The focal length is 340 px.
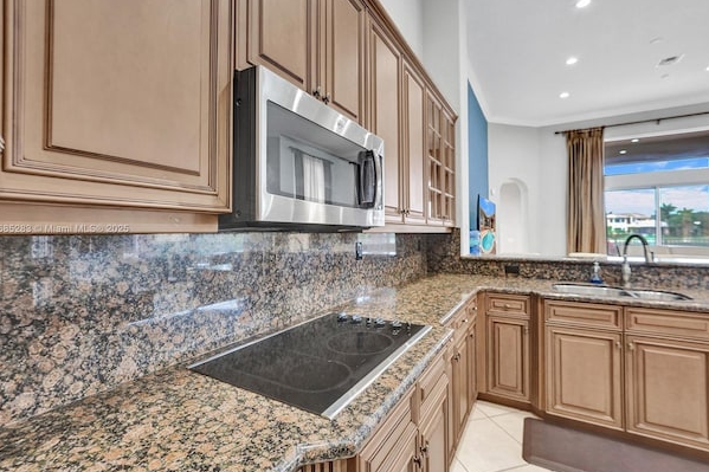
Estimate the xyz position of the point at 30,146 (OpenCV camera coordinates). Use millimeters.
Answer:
(-491, -137, 510)

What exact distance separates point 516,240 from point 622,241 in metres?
1.73

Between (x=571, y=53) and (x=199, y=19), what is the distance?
4.89 meters

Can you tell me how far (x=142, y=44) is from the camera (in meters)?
0.65

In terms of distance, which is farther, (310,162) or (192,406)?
(310,162)

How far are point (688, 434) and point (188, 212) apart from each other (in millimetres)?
2786

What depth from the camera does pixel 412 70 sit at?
208 centimetres

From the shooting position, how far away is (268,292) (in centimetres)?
140

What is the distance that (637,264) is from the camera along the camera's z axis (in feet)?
8.10

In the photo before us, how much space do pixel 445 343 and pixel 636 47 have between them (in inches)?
188

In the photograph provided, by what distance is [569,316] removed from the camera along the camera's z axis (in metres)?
2.18

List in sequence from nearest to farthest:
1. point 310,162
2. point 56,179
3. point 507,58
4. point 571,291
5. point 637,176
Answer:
point 56,179 < point 310,162 < point 571,291 < point 507,58 < point 637,176

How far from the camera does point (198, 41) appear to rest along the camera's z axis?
761 millimetres

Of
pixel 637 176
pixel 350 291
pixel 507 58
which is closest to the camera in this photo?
pixel 350 291

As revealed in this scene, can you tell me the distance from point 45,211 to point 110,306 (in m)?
0.42

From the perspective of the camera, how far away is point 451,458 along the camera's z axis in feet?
5.94

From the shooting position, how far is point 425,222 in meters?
2.31

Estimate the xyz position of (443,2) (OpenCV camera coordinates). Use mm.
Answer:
(863, -2269, 3228)

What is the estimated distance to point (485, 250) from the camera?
14.0ft

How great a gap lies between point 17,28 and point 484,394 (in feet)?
9.56

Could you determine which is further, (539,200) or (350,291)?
(539,200)

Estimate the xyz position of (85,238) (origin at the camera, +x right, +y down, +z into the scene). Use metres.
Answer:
(-0.67, 0.01, 0.84)

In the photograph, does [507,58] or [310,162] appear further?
[507,58]
